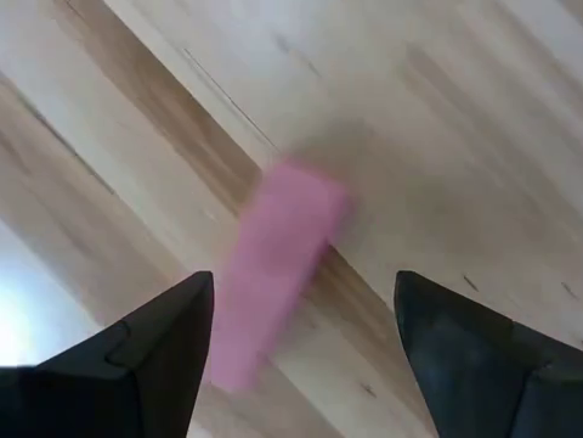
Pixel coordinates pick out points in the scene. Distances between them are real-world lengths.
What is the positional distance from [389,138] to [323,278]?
0.048 m

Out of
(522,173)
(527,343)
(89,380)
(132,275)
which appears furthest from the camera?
(132,275)

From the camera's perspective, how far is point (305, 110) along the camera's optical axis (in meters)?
0.119

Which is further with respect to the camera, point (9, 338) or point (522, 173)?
point (9, 338)

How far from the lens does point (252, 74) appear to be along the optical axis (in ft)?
0.392

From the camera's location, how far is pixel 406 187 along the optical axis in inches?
4.70

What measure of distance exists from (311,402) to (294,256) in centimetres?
5.6

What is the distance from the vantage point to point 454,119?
0.373ft

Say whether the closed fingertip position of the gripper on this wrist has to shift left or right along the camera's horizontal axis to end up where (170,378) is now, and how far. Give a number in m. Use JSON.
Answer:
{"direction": "left", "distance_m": 0.026}

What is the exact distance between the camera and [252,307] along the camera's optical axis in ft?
0.419

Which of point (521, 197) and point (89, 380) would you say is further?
point (521, 197)

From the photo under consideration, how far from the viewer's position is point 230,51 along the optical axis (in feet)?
0.390

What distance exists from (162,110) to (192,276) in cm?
5.9

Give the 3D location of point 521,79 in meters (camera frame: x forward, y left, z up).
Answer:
(0.109, -0.062, 0.038)

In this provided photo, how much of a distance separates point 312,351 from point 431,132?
80 millimetres

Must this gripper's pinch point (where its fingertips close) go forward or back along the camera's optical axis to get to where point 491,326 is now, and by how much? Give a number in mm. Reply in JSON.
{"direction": "back", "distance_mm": 35}

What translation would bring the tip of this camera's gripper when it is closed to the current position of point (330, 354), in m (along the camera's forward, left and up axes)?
(0.024, -0.009, -0.026)

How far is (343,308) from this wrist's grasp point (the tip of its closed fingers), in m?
0.025

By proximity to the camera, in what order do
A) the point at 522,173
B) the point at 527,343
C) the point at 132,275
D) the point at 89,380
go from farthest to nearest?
the point at 132,275, the point at 522,173, the point at 527,343, the point at 89,380

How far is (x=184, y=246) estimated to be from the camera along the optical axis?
0.440 ft

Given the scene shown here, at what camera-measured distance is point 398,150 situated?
118 mm

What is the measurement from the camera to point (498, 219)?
0.384 ft

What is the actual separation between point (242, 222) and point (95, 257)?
58mm

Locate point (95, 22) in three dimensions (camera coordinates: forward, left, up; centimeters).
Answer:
(12.3, 6.3, 6.3)

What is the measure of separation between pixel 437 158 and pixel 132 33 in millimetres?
102

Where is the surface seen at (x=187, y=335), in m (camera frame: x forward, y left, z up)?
(0.079, 0.021, -0.024)

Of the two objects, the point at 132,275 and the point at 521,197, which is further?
the point at 132,275
